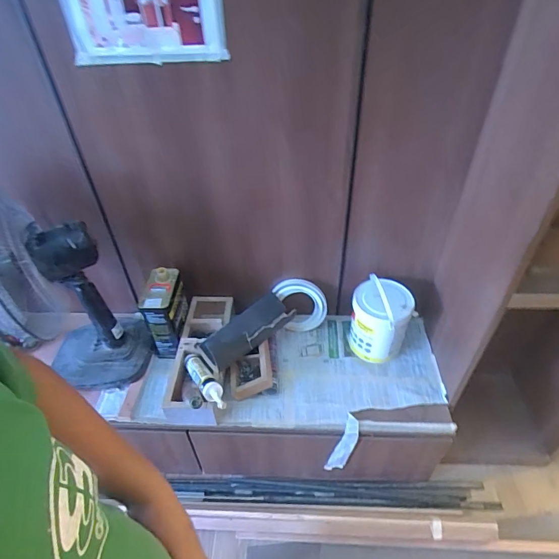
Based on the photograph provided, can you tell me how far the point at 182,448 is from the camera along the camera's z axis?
1334mm

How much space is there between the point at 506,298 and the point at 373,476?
2.677 ft

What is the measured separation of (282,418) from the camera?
1.099 m

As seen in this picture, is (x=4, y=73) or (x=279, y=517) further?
(x=279, y=517)

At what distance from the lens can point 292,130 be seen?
1.238m

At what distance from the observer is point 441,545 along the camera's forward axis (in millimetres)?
1152

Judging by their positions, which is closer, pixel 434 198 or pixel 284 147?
pixel 434 198

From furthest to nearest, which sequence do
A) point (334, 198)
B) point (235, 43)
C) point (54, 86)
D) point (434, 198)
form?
point (334, 198)
point (434, 198)
point (54, 86)
point (235, 43)

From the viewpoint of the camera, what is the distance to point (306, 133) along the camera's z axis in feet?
4.054

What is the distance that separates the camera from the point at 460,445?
1341 mm

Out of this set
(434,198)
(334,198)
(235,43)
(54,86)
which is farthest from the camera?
(334,198)

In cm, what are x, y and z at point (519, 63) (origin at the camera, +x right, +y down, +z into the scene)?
(48.8, -43.9, 79.9)

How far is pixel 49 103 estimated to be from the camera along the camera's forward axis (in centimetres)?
100.6

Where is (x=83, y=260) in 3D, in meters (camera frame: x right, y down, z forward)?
(-0.503, -0.049, 1.008)

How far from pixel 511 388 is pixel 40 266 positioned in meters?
1.527

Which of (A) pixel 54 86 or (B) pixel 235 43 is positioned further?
(A) pixel 54 86

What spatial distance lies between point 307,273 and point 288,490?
741 mm

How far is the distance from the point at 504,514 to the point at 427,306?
698 mm

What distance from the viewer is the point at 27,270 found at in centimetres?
97.4

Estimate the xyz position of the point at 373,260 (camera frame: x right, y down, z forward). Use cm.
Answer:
(30.3, -6.1, 126.3)

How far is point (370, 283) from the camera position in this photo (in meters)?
1.201

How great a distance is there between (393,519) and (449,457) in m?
0.305

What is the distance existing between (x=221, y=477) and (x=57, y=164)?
43.46 inches
